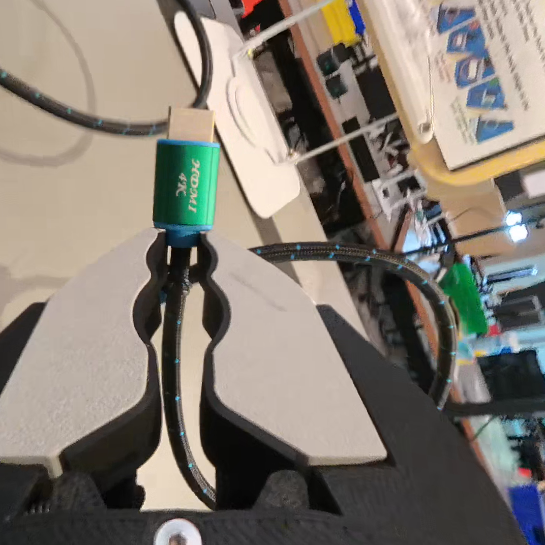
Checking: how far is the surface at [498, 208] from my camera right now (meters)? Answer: The surface at [498, 208] has a depth from the camera of 1.973 meters.
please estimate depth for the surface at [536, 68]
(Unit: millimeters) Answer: The surface at [536, 68] appears at a camera distance of 441 millimeters.
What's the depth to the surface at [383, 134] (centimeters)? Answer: The distance from the camera to the surface at [383, 134] is 207.0 centimeters.
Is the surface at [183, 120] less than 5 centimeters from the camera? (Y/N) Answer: N
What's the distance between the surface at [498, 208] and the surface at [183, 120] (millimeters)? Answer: A string stretched from the surface at [498, 208] to the surface at [183, 120] would measure 2086 millimeters.
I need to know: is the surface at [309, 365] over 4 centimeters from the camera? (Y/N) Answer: Y
